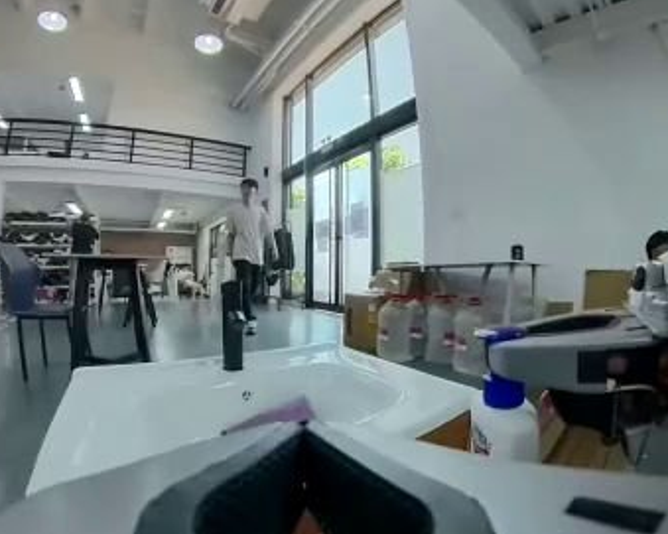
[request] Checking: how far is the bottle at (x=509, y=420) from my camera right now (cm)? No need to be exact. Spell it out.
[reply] eighteen centimetres
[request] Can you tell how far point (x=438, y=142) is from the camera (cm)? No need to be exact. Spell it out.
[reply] two hundred eighty centimetres
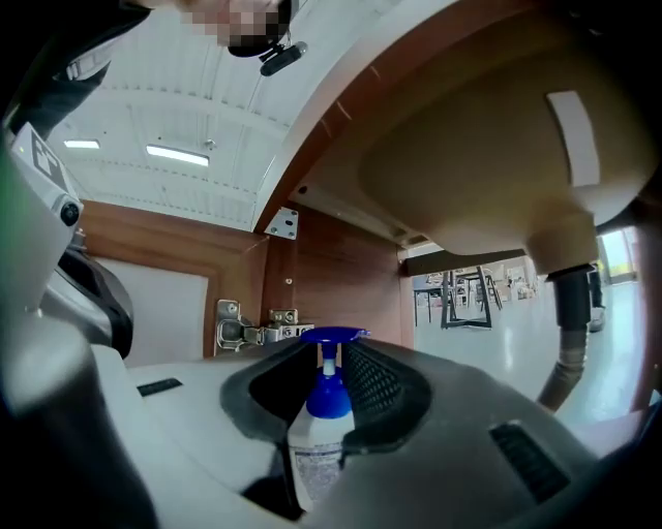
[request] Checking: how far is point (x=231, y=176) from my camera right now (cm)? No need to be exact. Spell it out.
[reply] two hundred fifty-seven centimetres
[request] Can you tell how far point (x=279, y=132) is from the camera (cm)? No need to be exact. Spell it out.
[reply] one hundred sixty-seven centimetres
